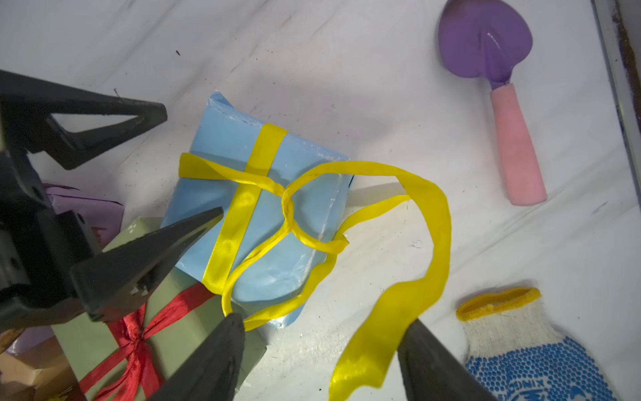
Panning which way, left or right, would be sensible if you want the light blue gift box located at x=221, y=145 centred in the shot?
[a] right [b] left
b

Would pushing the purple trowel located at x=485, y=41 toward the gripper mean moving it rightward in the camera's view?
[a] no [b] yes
a

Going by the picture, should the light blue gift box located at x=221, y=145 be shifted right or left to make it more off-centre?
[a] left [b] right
a

